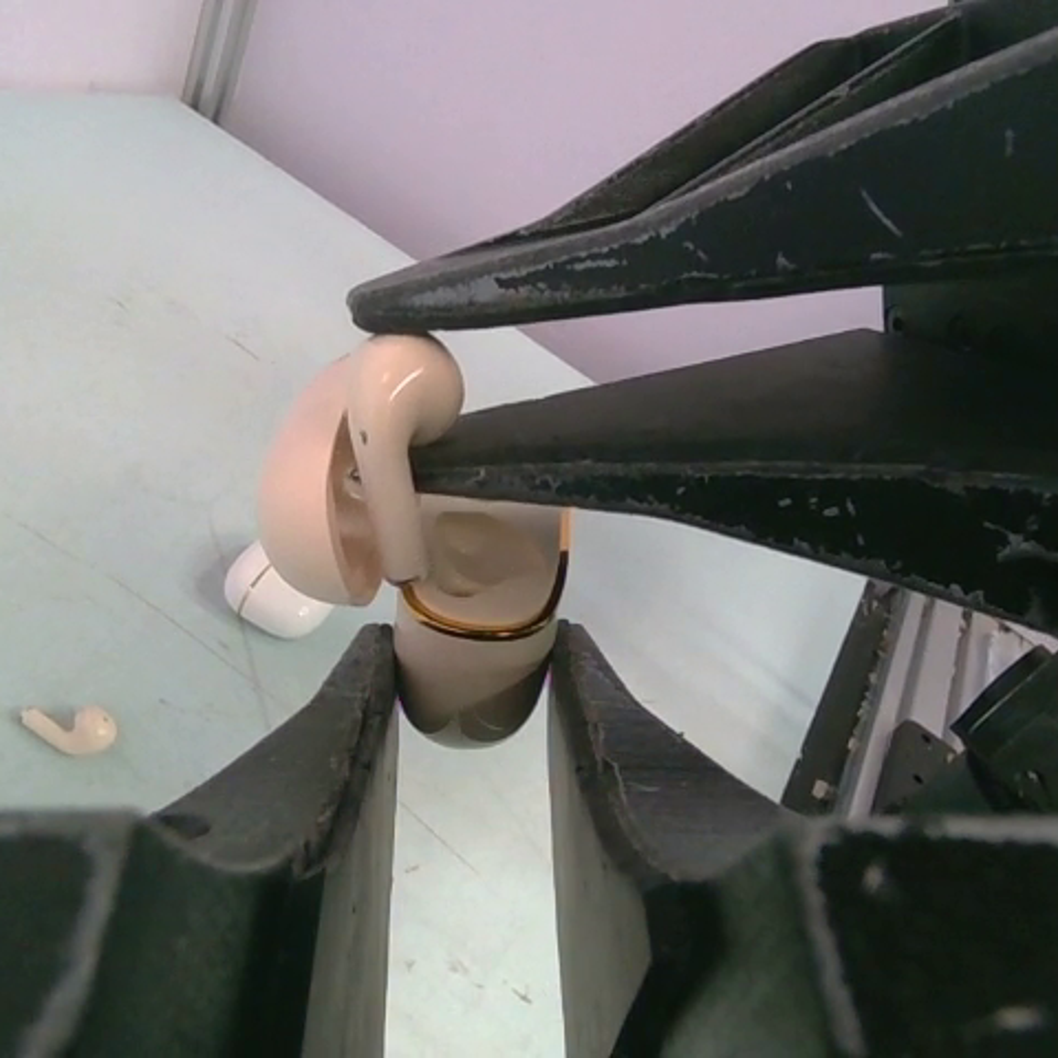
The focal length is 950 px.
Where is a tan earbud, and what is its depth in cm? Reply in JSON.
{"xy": [84, 739], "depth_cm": 32.3}
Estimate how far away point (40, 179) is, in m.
0.61
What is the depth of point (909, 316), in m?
0.13
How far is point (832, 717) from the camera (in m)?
0.53
